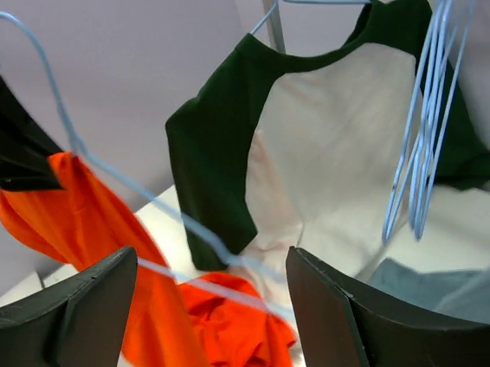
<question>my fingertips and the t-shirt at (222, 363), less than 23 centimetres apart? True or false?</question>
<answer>false</answer>
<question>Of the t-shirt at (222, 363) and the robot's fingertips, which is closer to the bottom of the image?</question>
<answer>the t-shirt at (222, 363)</answer>
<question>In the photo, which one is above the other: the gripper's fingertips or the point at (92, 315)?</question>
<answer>the gripper's fingertips</answer>
